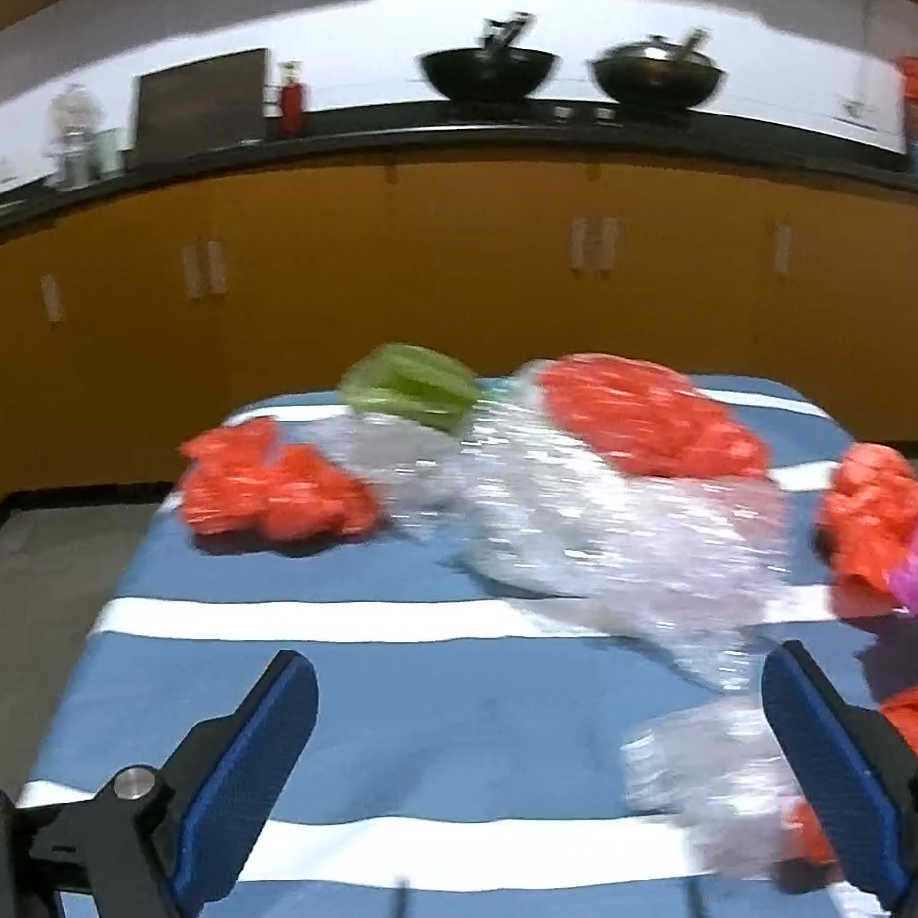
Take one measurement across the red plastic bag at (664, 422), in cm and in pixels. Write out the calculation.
Actual span ≈ 12.4 cm
Endpoints: (544, 402), (761, 439)
Apparent span = √((761 - 544)² + (439 - 402)²) = 220 px
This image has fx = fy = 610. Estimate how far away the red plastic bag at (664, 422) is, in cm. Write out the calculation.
Depth = focal length × actual span / apparent span = 610 × 12.4 / 220 = 34.4 cm
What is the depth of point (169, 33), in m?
1.108
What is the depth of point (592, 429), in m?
0.337
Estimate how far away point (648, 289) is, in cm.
115.7
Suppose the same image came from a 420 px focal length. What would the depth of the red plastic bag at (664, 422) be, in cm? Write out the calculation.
Depth = focal length × actual span / apparent span = 420 × 12.4 / 220 = 23.7 cm
